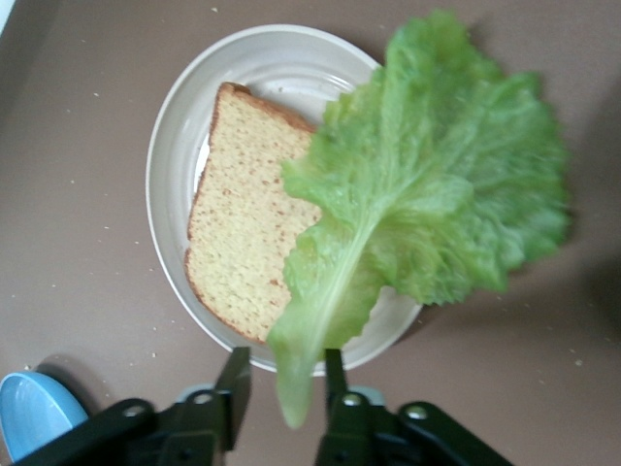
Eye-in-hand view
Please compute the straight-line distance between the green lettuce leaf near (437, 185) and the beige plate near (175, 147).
17.9 centimetres.
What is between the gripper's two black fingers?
The stem end of a lettuce leaf is between the fingers.
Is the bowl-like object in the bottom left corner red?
No, it's light blue.
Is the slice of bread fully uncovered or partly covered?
The slice of bread is partly covered.
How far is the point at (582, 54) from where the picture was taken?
15.8 centimetres.
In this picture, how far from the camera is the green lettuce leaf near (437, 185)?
15.6 centimetres.
